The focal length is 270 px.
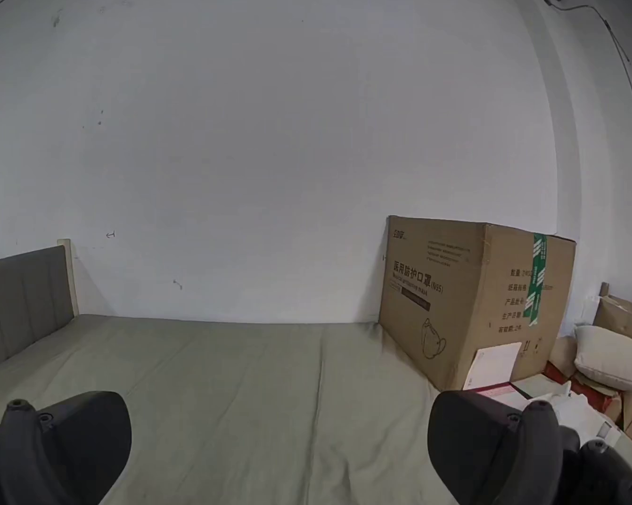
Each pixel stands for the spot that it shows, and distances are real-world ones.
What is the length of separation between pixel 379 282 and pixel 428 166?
23.21 inches

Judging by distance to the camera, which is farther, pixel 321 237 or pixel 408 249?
pixel 321 237

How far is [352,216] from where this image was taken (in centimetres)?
114.3

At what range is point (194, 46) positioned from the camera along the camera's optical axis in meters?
0.901

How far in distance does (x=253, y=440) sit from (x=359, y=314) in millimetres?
828

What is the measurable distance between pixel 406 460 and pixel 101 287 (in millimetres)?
1356

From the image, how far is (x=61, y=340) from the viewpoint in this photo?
66.9 centimetres

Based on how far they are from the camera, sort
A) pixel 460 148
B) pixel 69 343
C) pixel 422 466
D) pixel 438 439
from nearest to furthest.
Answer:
pixel 438 439
pixel 422 466
pixel 69 343
pixel 460 148

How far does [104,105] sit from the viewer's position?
86.2 centimetres

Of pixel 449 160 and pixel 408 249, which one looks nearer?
pixel 408 249

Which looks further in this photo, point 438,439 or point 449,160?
point 449,160

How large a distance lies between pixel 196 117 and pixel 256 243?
60.4 cm

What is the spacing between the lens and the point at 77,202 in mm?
901

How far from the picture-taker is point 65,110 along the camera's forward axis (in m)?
0.808

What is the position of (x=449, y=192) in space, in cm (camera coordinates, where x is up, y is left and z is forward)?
(29.5, -65.8, 120.3)

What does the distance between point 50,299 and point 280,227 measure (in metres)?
1.082

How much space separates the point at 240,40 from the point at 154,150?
0.634m

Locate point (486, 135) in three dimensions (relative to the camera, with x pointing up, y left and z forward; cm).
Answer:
(62.4, -92.9, 118.3)

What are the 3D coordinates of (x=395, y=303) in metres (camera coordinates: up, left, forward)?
(-0.208, -0.335, 1.084)

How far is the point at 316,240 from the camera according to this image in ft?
3.710

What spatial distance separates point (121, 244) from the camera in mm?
977

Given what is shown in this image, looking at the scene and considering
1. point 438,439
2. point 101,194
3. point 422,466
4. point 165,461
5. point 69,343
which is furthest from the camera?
point 101,194

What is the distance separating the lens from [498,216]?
4.175 ft
